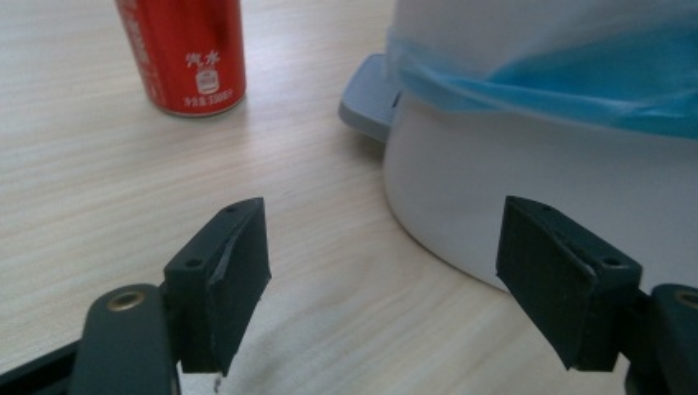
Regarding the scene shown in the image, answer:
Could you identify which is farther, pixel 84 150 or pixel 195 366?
pixel 84 150

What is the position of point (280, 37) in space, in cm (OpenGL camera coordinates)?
(-5.4, 12.6, -27.8)

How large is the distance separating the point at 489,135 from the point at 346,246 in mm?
81

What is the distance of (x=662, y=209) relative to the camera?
0.121 m

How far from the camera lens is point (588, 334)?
69 mm

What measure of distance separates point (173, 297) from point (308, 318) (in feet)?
0.289

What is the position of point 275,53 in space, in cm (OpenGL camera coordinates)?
(-5.4, 10.7, -26.3)

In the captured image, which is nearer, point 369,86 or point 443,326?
point 443,326

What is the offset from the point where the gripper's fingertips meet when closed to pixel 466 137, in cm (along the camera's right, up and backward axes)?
(3.6, 3.1, -2.4)

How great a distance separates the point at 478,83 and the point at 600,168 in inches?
2.02

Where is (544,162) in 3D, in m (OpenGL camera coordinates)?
(0.070, 0.013, -0.128)

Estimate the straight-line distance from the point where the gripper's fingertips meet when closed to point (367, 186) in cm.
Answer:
8.4

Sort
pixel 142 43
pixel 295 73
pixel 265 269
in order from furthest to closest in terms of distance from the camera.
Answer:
pixel 295 73 → pixel 142 43 → pixel 265 269

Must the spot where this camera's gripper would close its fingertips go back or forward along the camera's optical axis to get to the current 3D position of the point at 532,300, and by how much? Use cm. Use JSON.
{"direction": "back", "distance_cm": 2.9}

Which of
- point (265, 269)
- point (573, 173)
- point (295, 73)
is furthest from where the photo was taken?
point (295, 73)

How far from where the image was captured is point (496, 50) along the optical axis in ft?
0.378

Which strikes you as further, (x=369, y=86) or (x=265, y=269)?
(x=369, y=86)

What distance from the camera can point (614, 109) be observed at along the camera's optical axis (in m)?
0.106

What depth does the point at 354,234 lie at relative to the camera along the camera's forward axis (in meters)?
0.176

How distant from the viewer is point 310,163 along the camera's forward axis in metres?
0.201

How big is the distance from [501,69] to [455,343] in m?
0.109

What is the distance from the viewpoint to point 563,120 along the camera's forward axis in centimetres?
11.5

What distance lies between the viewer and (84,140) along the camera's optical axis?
0.608 ft

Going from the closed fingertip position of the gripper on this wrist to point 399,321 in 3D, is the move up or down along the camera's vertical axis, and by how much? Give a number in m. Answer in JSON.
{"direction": "down", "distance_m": 0.045}

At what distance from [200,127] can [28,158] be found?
0.263 feet

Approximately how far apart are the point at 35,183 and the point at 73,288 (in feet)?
0.205

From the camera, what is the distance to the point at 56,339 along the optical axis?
0.127 metres
